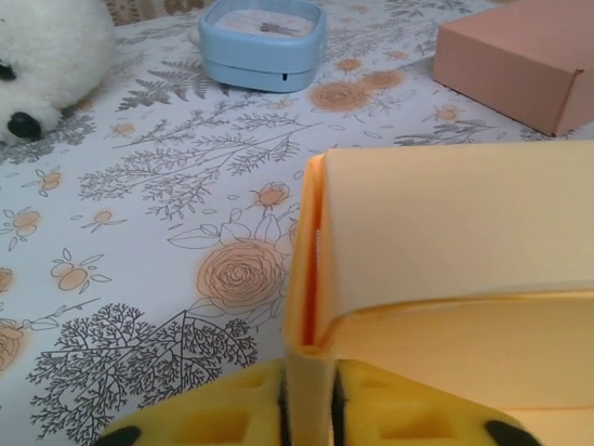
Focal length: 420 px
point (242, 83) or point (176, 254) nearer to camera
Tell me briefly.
Point (176, 254) is nearer.
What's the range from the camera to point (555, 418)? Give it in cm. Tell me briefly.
I'd say 12.6 centimeters.
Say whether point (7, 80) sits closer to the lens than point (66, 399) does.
no
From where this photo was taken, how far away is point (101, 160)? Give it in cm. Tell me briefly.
I'd estimate 26.5 centimeters.
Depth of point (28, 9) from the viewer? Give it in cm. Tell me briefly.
Its depth is about 24.6 centimeters.
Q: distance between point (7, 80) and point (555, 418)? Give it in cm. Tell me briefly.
It comes to 32.6 centimeters.
